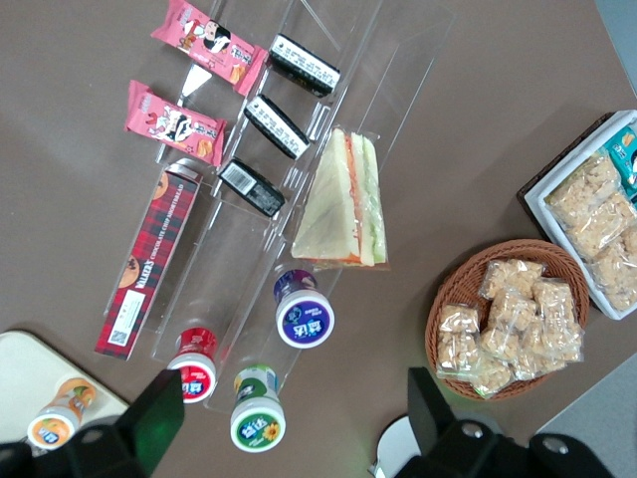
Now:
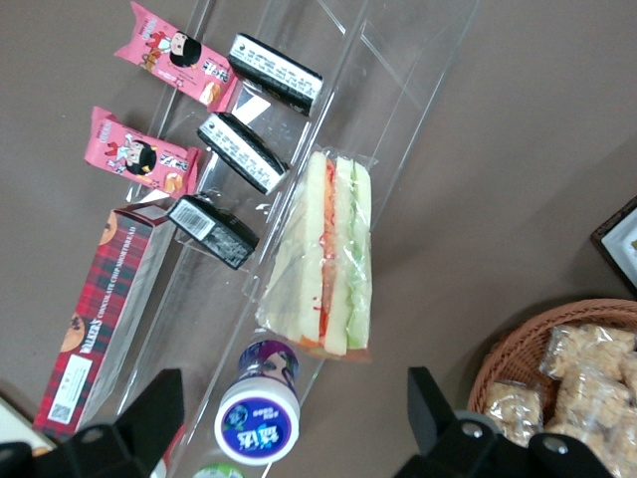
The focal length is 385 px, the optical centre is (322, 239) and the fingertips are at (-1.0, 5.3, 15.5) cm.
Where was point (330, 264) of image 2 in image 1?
[359, 209]
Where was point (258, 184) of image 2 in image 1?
[289, 152]
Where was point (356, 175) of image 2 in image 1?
[366, 147]
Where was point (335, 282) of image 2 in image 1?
[363, 220]
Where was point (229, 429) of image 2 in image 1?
[288, 324]
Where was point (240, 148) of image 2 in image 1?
[277, 124]
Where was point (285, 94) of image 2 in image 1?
[311, 82]
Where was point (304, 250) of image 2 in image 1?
[341, 199]
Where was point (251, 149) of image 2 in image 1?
[285, 125]
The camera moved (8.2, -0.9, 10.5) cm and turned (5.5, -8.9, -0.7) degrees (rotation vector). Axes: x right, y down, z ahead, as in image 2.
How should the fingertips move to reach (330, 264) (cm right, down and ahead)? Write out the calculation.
In image 1: (359, 209)
Lens distortion: small
With the camera's turn undone = (359, 209) rotated by (-5.5, 8.9, 0.7) degrees = (421, 247)
Disparity in x = 421 - 330 = 91 px
Pixels from centre = 421 - 322 = 99 px
Depth = (focal length * move right - pixels from centre * move ahead) / disparity = (385 * 8.2 - 99 * 10.5) / 91 = (3157 - 1039.5) / 91 = 2117.5 / 91 = 23.3 cm
Right of the camera = (x - centre x) * depth / focal length = (330 - 322) * 23.3 / 385 = 0.5 cm
Down from the camera = (y - centre y) * depth / focal length = (264 - 239) * 23.3 / 385 = 1.5 cm
From the fingertips = (right, down, depth) - fingertips = (0.5, 1.5, 23.3) - (-1.0, 5.3, 15.5) = (1.5, -3.8, 7.8) cm
Between the fingers? no
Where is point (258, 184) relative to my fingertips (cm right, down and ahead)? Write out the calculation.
In image 1: (289, 152)
Lens distortion: small
With the camera's turn undone = (289, 152) rotated by (-5.5, 8.9, 0.7) degrees = (350, 190)
Disparity in x = 350 - 258 = 92 px
Pixels from centre = 350 - 322 = 28 px
Depth = (focal length * move right - pixels from centre * move ahead) / disparity = (385 * 8.2 - 28 * 10.5) / 92 = (3157 - 294) / 92 = 2863 / 92 = 31.1 cm
Right of the camera = (x - centre x) * depth / focal length = (258 - 322) * 31.1 / 385 = -5.2 cm
Down from the camera = (y - centre y) * depth / focal length = (184 - 239) * 31.1 / 385 = -4.4 cm
From the fingertips = (right, down, depth) - fingertips = (-5.2, -4.4, 31.1) - (-1.0, 5.3, 15.5) = (-4.2, -9.7, 15.6) cm
Between the fingers? no
